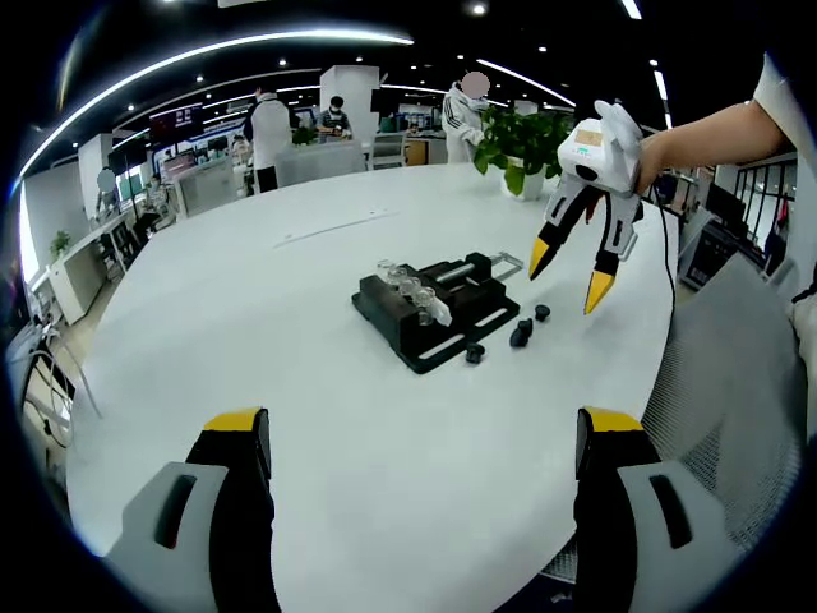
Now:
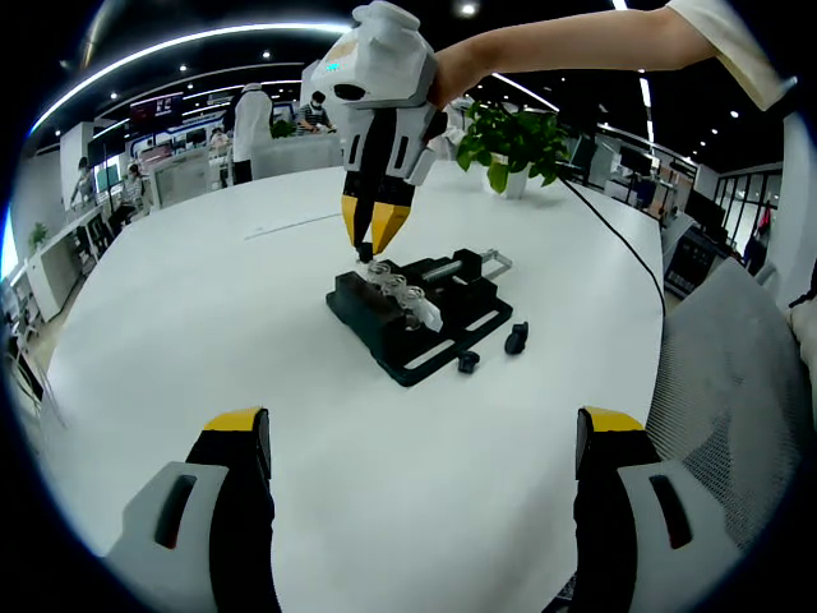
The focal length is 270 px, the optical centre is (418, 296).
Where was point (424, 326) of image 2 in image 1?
[436, 321]
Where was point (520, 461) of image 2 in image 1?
[516, 442]
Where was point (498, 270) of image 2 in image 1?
[510, 270]
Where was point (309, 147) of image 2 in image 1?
[332, 153]
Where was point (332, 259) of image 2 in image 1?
[357, 264]
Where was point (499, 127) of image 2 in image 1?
[514, 130]
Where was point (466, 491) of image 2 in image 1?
[466, 465]
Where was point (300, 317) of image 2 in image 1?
[325, 317]
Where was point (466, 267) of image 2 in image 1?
[477, 269]
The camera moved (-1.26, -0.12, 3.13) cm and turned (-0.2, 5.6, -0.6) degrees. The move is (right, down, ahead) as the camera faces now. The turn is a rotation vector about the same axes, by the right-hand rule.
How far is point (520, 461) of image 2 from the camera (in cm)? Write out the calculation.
Match in image 1: (516, 442)
Lens distortion: too large to triangulate
Depth ≈ 14.7 cm
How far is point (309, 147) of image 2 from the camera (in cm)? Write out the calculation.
Match in image 1: (332, 153)
Lens distortion: too large to triangulate
Depth ≈ 114.8 cm
